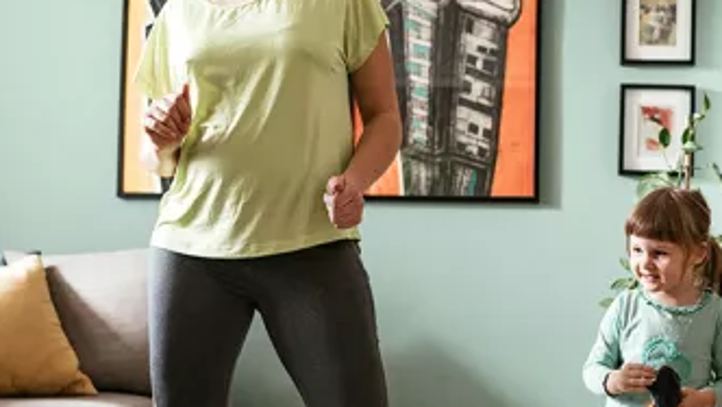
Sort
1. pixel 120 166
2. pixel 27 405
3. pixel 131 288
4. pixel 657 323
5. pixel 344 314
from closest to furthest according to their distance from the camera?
pixel 344 314 → pixel 657 323 → pixel 27 405 → pixel 131 288 → pixel 120 166

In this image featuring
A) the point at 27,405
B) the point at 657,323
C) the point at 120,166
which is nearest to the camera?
the point at 657,323

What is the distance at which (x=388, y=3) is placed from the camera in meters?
3.14

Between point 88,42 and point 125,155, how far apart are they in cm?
37

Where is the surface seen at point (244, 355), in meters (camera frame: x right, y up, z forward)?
(-0.34, -0.45, 3.12)

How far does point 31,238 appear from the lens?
10.8 ft

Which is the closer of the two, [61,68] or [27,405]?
[27,405]

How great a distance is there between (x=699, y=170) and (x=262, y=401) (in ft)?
4.69

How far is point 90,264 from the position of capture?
275 cm

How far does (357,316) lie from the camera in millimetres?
1559

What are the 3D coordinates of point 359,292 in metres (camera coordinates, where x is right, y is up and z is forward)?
(0.00, -0.13, 1.58)

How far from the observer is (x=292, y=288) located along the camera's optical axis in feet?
5.10

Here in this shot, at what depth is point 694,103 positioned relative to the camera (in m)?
2.97

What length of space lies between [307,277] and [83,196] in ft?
6.13

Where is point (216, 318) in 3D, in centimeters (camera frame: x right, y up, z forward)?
(-21, -17, 158)

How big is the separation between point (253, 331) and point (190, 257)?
1541 mm

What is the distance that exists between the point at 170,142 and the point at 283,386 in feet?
5.35

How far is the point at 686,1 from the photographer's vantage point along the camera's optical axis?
118 inches

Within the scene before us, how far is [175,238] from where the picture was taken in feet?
5.27

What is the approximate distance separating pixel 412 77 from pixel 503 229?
0.52 metres

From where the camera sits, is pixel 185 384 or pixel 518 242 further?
pixel 518 242

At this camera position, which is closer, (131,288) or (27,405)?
(27,405)

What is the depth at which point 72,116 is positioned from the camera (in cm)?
329
